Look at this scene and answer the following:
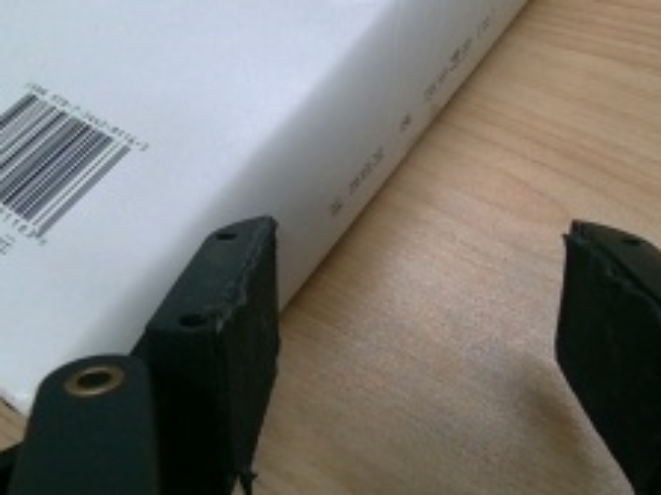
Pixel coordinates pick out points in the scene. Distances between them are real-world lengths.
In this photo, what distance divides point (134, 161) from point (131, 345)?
3.0 cm

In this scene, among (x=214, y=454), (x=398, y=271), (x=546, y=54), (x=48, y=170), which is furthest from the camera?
(x=546, y=54)

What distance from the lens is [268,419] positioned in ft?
0.389

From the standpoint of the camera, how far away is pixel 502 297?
12.4cm

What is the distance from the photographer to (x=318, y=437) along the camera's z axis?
11.5 centimetres

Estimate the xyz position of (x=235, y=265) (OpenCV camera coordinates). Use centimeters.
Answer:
(-1.1, 0.2, 8.0)

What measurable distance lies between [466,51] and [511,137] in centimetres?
2.2

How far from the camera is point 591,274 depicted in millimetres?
86

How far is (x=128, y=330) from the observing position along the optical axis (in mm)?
94

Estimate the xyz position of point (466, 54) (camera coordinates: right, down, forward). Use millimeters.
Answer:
(30, -43, 141)

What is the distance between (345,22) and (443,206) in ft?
0.143

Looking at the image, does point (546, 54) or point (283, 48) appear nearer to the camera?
point (283, 48)

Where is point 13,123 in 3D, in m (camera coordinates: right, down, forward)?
(-0.054, -0.021, 0.112)

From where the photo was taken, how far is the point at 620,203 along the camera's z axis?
13.2 cm

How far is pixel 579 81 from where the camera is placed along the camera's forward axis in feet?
0.495

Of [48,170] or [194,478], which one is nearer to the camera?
[194,478]

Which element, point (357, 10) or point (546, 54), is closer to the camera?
point (357, 10)

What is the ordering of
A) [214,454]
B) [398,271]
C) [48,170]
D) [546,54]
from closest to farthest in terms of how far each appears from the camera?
[214,454], [48,170], [398,271], [546,54]

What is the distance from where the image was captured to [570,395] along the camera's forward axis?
11.2 centimetres

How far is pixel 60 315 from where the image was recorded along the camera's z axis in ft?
0.305

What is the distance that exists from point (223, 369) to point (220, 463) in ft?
0.037
